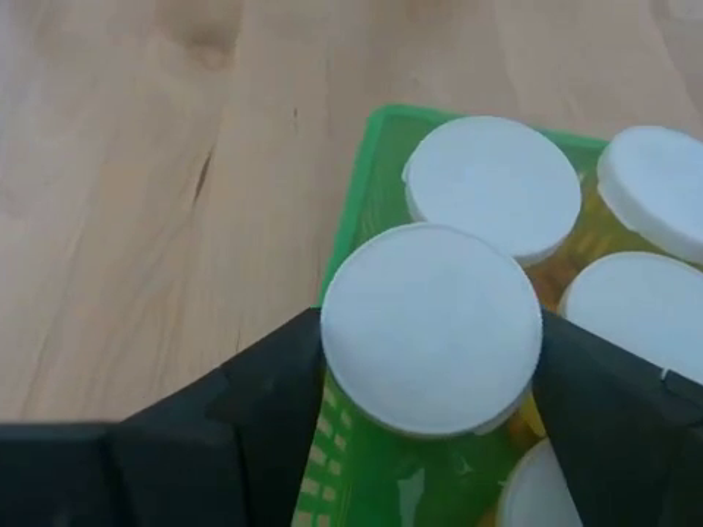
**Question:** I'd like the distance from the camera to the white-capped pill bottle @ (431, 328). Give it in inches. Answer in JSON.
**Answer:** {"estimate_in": 3.7}

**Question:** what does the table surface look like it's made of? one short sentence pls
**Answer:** It looks like it's made of wood.

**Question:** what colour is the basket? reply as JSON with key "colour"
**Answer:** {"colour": "green"}

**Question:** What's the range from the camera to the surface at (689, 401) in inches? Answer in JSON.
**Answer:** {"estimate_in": 2.5}

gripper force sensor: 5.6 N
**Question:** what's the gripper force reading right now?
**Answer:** 5.6 N

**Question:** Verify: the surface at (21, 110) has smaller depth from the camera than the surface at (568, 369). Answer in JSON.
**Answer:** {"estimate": false}

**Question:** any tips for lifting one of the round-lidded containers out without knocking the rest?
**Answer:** Grip the sides, lift straight up

